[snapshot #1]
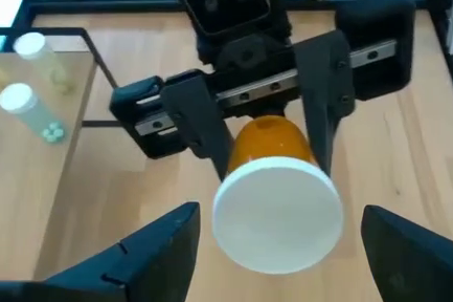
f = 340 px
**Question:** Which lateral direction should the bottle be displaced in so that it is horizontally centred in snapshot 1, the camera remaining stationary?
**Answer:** right

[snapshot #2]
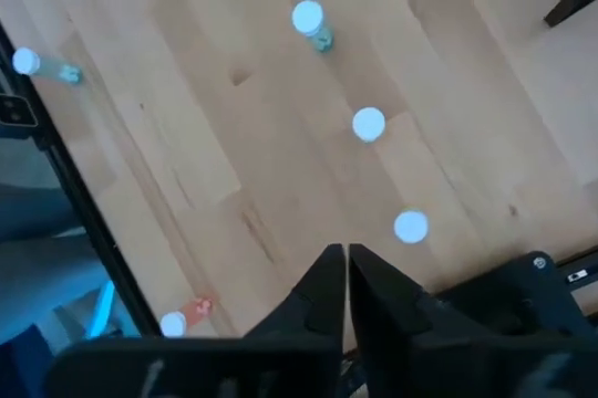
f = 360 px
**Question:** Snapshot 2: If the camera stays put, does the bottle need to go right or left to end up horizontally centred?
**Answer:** right

